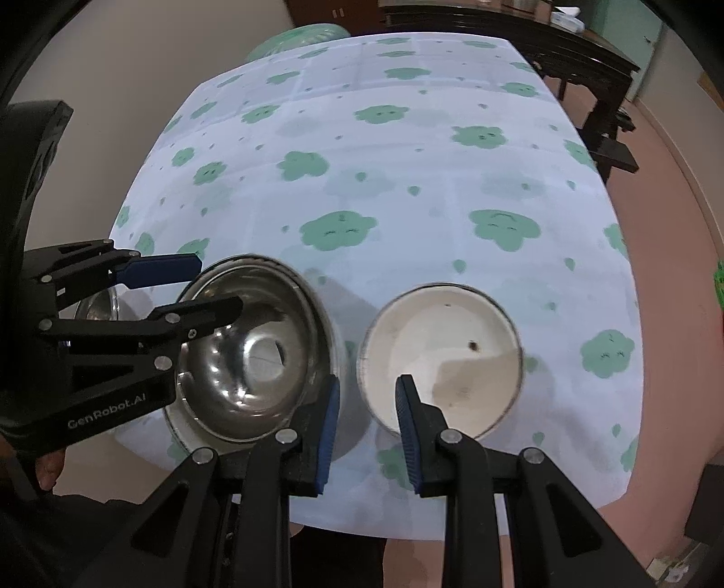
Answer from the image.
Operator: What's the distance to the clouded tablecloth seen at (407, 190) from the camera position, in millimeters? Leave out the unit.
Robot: 253
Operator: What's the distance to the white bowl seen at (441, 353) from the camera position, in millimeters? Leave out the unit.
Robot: 211
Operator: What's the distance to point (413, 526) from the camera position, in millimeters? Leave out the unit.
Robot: 172
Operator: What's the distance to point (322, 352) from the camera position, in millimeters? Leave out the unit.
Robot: 165
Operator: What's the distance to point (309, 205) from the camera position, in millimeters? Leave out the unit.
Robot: 269
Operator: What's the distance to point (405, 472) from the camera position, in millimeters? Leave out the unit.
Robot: 188
